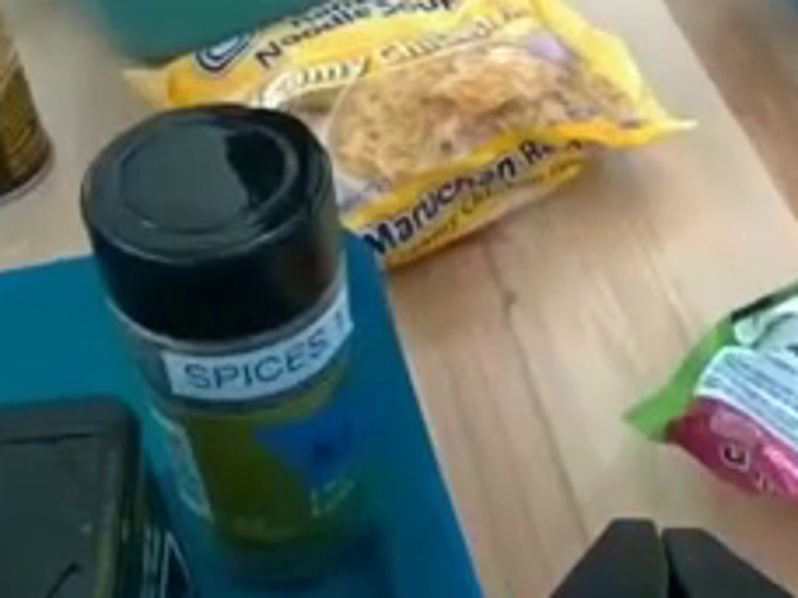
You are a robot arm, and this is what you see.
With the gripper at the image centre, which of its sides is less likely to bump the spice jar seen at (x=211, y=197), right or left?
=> right
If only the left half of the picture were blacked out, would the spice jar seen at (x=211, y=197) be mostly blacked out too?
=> yes
